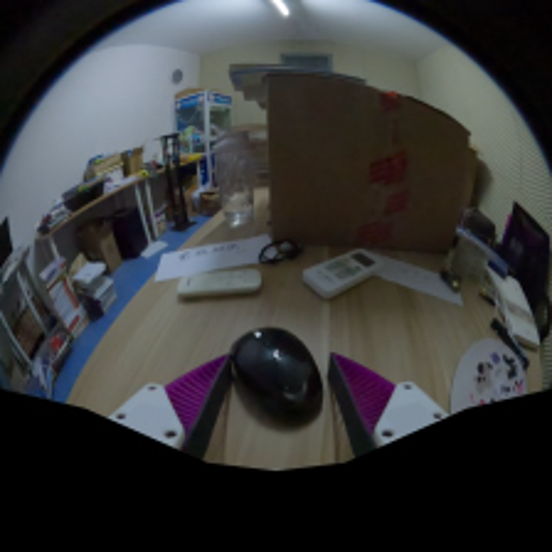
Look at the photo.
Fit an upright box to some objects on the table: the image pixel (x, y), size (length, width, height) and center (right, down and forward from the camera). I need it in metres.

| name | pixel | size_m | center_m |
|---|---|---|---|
| black computer mouse | [274, 365] | [0.085, 0.059, 0.041] | [0.003, 0.087, 0.172] |

